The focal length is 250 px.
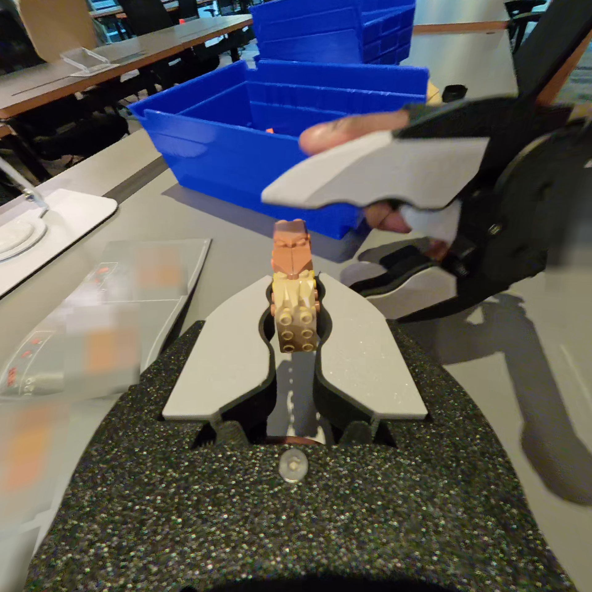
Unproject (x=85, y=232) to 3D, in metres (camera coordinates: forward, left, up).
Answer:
(0.320, 0.271, 0.081)

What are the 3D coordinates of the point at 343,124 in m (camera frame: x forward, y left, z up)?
(0.105, -0.020, 0.073)

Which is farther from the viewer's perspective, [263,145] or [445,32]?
[445,32]

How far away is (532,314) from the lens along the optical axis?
202mm

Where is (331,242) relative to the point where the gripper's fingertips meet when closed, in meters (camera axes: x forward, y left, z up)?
(0.129, -0.040, 0.050)

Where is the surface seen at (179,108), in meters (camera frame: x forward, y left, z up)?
(0.333, 0.156, 0.251)

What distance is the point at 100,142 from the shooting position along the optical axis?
170.1cm

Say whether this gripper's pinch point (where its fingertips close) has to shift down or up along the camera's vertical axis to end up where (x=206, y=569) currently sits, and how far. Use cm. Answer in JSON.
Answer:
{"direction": "down", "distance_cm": 5.1}

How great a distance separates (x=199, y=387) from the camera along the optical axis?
69 mm

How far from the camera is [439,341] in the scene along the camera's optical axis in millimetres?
196

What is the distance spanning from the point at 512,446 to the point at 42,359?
0.338 meters

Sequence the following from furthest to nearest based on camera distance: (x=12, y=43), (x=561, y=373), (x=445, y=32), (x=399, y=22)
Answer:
(x=12, y=43), (x=445, y=32), (x=399, y=22), (x=561, y=373)

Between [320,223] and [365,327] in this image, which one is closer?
[365,327]

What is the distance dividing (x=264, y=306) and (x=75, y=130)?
230.1 cm

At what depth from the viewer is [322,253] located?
0.866 feet

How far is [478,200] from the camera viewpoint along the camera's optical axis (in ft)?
0.378

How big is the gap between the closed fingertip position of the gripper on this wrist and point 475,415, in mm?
102

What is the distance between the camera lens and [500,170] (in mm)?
109

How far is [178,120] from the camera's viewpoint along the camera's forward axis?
25.7 centimetres

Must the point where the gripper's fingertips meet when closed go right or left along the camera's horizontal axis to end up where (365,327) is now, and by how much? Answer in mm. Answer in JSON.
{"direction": "right", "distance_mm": 26}

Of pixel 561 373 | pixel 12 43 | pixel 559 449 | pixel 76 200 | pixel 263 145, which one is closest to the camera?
pixel 559 449

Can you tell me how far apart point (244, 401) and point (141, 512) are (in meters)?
0.028

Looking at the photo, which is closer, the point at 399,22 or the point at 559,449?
the point at 559,449

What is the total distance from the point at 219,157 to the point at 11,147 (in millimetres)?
1860

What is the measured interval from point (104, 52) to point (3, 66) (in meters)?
0.565

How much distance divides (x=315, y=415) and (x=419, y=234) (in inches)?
8.60

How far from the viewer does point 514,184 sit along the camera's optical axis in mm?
106
